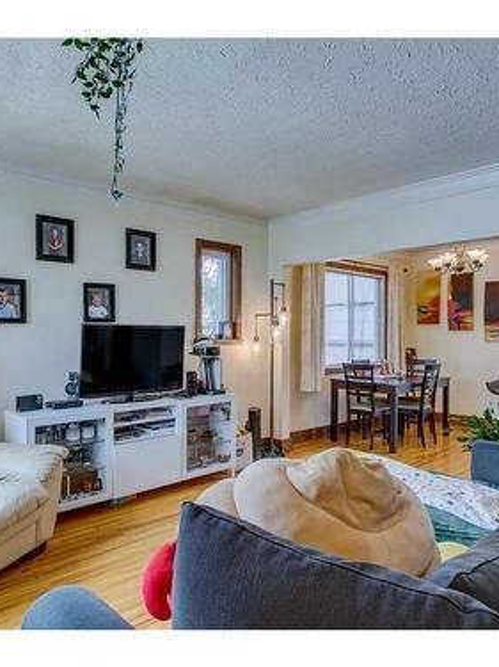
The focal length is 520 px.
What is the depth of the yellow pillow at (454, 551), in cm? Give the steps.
Edges: (437, 548), (468, 548)
Real size ≈ 9.3 cm
Apparent size = 468 - 437 = 31 px
Distance = focal length · real size / apparent size = 520 · 9.3 / 31 = 156.0 cm
